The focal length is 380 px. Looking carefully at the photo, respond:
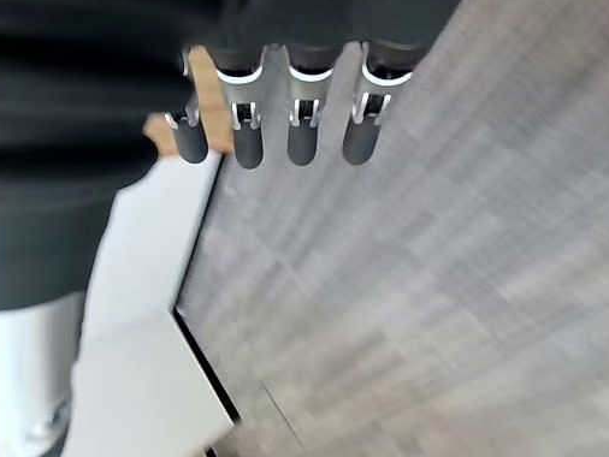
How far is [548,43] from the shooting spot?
0.54 metres

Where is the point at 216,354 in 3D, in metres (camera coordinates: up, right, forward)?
(-0.470, -0.331, 1.391)

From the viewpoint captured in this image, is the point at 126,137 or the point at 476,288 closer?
the point at 126,137

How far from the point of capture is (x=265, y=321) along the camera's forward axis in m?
1.13

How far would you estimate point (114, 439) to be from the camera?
1208 mm

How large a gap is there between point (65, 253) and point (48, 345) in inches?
1.38

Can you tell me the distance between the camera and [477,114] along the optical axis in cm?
62.0

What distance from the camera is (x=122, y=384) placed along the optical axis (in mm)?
1297

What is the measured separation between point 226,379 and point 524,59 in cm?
128.4

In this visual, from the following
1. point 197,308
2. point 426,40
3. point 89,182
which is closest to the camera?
point 89,182

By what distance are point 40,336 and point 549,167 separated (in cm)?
65.3

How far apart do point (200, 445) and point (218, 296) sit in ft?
1.82

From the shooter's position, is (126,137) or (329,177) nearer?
(126,137)

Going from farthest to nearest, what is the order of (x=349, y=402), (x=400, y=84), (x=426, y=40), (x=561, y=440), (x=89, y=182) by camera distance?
(x=349, y=402), (x=561, y=440), (x=400, y=84), (x=426, y=40), (x=89, y=182)

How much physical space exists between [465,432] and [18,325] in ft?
2.98

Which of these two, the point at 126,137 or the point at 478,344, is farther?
the point at 478,344

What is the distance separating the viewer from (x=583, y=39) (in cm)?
51.9

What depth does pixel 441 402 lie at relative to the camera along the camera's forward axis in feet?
2.71

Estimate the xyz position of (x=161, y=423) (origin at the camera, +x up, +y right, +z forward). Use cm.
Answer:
(-69.1, -50.4, 130.1)

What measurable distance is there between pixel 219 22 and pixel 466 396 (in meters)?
0.87

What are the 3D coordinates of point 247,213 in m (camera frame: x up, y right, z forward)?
(0.042, -0.159, 1.037)

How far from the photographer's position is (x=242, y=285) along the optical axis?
3.787 feet

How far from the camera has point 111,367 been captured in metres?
1.30
